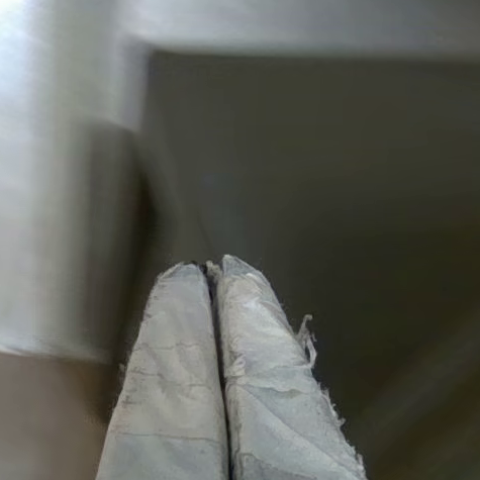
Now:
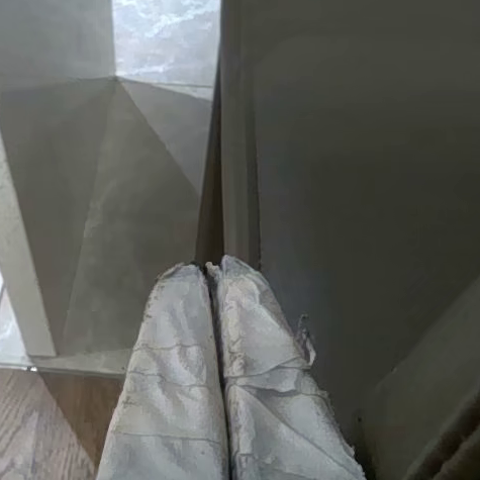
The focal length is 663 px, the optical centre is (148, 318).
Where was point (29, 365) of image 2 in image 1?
[44, 353]
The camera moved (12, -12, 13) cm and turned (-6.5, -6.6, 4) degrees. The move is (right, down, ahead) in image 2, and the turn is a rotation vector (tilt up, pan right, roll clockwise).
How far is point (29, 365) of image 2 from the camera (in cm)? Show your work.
In image 1: (44, 353)
Lens distortion: small
With the camera's turn undone = (44, 353) rotated by (6.5, 6.6, -4) degrees = (121, 282)
Disparity in x = 121 − 29 = 92 px
Pixels from centre = 121 − 148 = -27 px
Depth = (focal length × move right − pixels from centre × move ahead) ÷ disparity = (663 × 12 − (-27) × 13) ÷ 92 = (7956 − (-351)) ÷ 92 = 8307 ÷ 92 = 90.3 cm
